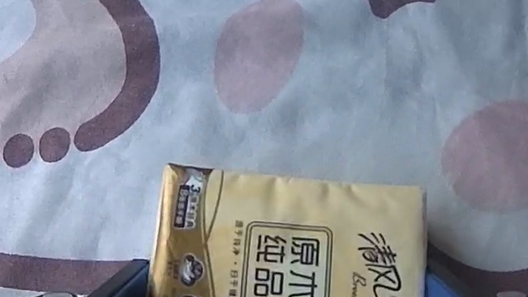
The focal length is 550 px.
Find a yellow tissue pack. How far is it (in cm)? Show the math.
Position in the image: (295, 275)
Edge pixels: (152, 261), (423, 286)
Apparent size = sqrt((423 - 152)^2 + (286 - 261)^2) = 272 px
Actual size: about 6.8 cm
Distance from the camera = focal length * actual size / apparent size = 550 * 6.8 / 272 = 13.8 cm
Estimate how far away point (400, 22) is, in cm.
19.8
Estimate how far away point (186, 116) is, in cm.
18.2
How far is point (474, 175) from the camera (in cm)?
18.0
